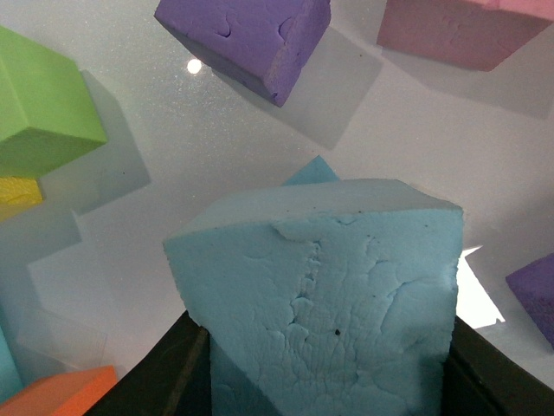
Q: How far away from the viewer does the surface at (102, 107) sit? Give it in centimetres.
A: It's roughly 23.0 centimetres from the lens.
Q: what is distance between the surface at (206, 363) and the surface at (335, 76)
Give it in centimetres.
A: ~18.3 centimetres
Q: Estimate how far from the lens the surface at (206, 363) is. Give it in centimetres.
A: The camera is 7.1 centimetres from the surface at (206, 363).
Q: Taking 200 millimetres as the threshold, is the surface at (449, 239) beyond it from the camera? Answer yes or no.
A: No.
